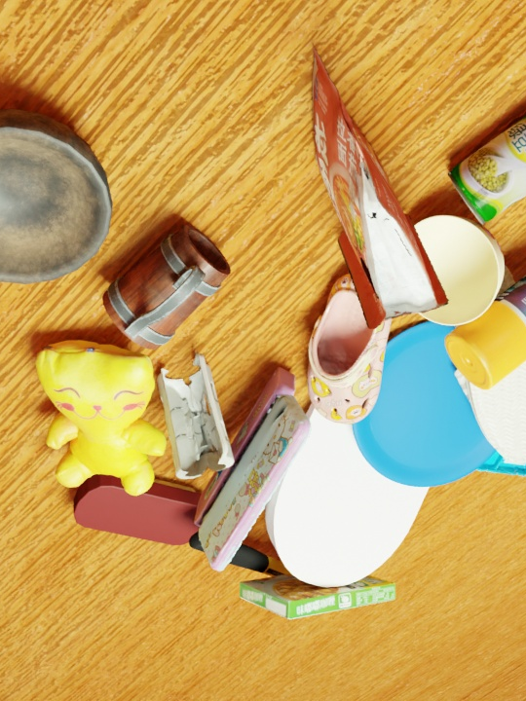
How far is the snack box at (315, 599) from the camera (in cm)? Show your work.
Edge pixels: (240, 597), (396, 597)
True size ≈ 20.9 cm
Size in pixels = 396 − 240 = 156 px
Focal length ≈ 890 px
Depth = focal length × true size ÷ size in pixels = 890 × 20.9 ÷ 156 = 119.2 cm
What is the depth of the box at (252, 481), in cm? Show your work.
Edge pixels: (293, 388), (200, 548)
True size ≈ 21.4 cm
Size in pixels = √((293 − 200)² + (548 − 388)²) = 185 px
Depth = focal length × true size ÷ size in pixels = 890 × 21.4 ÷ 185 = 103.0 cm
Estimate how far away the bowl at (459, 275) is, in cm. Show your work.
Edge pixels: (456, 216), (456, 326)
True size ≈ 12.0 cm
Size in pixels = 326 − 216 = 110 px
Depth = focal length × true size ÷ size in pixels = 890 × 12.0 ÷ 110 = 97.1 cm
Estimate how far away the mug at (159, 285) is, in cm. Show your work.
Edge pixels: (121, 332), (211, 241)
True size ≈ 12.8 cm
Size in pixels = √((211 − 121)² + (332 − 241)²) = 128 px
Depth = focal length × true size ÷ size in pixels = 890 × 12.8 ÷ 128 = 89.0 cm
